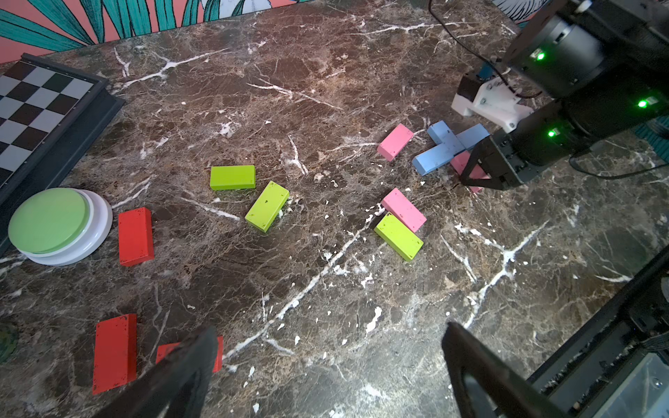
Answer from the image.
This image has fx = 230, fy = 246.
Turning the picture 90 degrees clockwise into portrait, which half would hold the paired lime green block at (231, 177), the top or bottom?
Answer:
top
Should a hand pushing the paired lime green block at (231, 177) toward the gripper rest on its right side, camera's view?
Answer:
no
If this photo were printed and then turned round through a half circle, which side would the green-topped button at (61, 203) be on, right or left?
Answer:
right
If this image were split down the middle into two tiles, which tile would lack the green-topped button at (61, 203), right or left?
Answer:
right
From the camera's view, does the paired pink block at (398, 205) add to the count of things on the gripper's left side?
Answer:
no
